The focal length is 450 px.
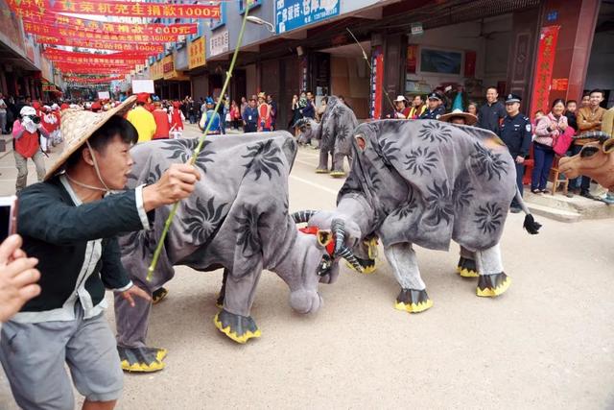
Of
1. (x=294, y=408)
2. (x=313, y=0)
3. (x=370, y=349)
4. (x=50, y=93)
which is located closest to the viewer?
(x=294, y=408)

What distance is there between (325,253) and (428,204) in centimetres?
85

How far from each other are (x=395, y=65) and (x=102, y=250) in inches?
372

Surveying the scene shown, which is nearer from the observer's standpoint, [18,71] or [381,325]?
[381,325]

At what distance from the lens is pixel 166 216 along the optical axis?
7.88ft

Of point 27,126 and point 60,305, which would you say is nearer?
point 60,305

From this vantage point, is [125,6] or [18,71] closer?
[125,6]

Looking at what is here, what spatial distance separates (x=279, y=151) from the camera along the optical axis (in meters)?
2.65

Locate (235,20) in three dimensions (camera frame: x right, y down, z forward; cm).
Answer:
(-249, -643, 1581)

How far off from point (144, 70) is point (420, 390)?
4149 centimetres

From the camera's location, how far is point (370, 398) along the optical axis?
228 cm

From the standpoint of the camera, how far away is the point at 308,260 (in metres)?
2.82

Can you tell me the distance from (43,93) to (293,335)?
40843 mm

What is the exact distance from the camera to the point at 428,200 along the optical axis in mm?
3178

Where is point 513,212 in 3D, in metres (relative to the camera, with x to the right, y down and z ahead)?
(2.78, 0.10, 6.09)

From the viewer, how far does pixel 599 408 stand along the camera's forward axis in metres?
2.21

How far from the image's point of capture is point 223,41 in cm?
1688

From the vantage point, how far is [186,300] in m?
3.42

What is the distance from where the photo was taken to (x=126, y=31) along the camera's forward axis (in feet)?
51.0

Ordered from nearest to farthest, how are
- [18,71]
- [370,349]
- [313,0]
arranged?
[370,349] → [313,0] → [18,71]

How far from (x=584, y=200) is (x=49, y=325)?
6575mm

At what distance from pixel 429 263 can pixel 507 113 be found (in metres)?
3.19

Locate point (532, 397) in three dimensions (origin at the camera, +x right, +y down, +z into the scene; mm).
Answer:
(1145, 973, 2297)
